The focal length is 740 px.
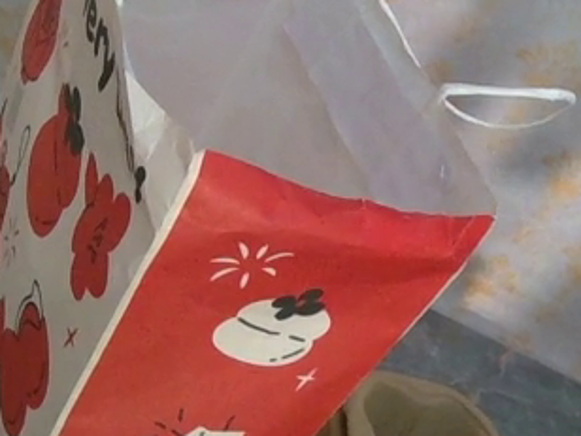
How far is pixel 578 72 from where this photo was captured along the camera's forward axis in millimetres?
537

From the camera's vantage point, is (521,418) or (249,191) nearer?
(249,191)

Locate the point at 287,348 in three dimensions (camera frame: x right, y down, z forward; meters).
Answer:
(0.000, 0.045, 0.259)

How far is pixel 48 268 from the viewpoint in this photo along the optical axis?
10.39 inches

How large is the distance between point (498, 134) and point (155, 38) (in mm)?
296

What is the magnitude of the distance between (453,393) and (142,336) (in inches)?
10.52

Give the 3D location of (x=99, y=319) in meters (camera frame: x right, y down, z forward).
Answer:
(-0.055, 0.030, 0.225)

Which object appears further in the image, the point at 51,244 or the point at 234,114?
the point at 234,114

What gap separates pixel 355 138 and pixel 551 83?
0.945 ft

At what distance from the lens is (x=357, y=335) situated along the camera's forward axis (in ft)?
0.88

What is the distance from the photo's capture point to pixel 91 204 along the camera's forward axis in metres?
0.24

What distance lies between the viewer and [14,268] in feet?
0.98

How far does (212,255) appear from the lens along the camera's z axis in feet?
0.69

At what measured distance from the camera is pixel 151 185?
197 mm

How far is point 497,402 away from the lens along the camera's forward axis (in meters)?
0.59

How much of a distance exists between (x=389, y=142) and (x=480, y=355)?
1.235 ft

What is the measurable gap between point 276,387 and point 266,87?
0.596 ft

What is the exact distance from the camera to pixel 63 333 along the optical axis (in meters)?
0.25

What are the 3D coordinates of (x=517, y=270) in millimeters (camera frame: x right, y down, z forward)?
(204, 47, 644)

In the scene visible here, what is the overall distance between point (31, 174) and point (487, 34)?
0.35 m

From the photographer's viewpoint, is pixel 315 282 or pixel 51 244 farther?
pixel 51 244

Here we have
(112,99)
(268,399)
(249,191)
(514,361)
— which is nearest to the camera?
(249,191)

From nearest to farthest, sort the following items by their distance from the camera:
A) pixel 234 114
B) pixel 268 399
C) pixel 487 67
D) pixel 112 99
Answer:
1. pixel 112 99
2. pixel 268 399
3. pixel 234 114
4. pixel 487 67
